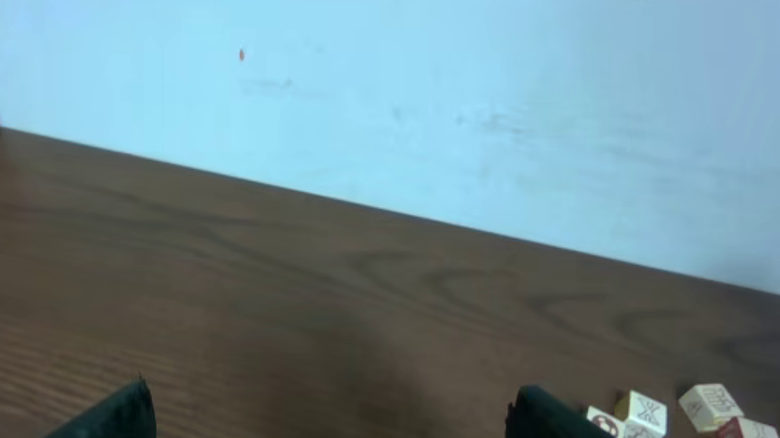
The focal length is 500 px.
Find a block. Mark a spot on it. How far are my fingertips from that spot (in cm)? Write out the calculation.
Where the fingertips would meet: pixel (328, 410), depth ~ 9.5 cm
Block: pixel (709, 404), depth ~ 43.9 cm
Ahead = object depth - fingertip depth = 43.9 - 9.5 = 34.4 cm
Right of the fingertips ~ 33.3 cm
Down from the fingertips ~ 11.8 cm
Straight-line distance = sqrt(ahead**2 + right**2 + down**2) = sqrt(34.4**2 + 33.3**2 + 11.8**2) = 49.3 cm
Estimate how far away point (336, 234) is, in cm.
59.9
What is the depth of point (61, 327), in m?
0.468
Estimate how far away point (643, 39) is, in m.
0.446
